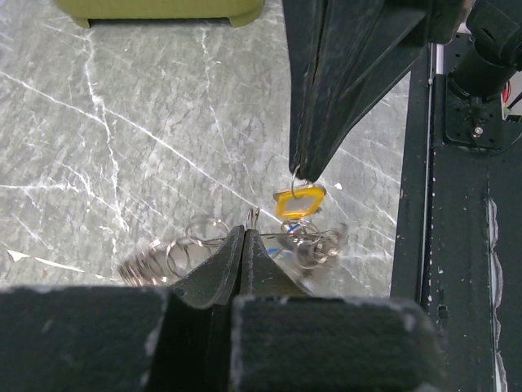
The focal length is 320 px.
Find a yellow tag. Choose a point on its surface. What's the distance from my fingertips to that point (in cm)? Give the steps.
Where the fingertips would meet: at (247, 236), depth ≈ 14.9 cm
Yellow tag: at (290, 207), depth ≈ 16.2 cm
Ahead = object depth - fingertip depth = 16.2 - 14.9 = 1.3 cm
Right of the fingertips ≈ 2.2 cm
Down from the fingertips ≈ -1.3 cm
Straight-line distance = √(ahead² + right² + down²) = √(1.3² + 2.2² + (-1.3)²) = 2.9 cm
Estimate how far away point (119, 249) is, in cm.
36.5
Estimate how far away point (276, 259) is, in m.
0.354
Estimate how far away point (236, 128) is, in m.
0.428
